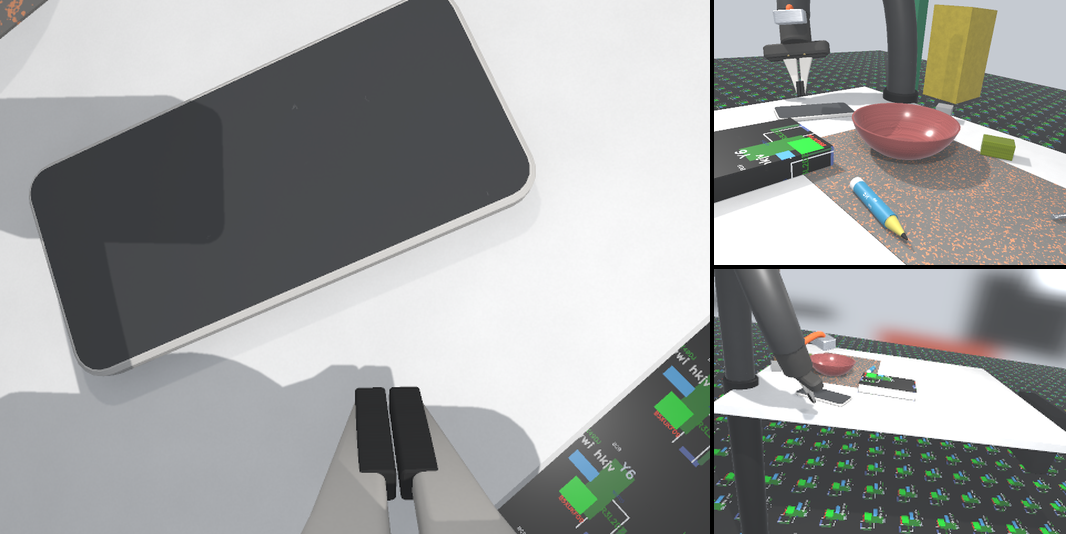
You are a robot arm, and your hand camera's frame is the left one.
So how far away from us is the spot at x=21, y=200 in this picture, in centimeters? approx. 18.5 centimeters
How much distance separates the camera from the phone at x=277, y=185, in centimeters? approx. 16.4 centimeters
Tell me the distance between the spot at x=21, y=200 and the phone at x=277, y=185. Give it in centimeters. approx. 9.3 centimeters
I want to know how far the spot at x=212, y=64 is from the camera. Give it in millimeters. approx. 182 millimeters
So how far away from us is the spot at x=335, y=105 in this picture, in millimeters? approx. 165 millimeters
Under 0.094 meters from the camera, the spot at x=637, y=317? no
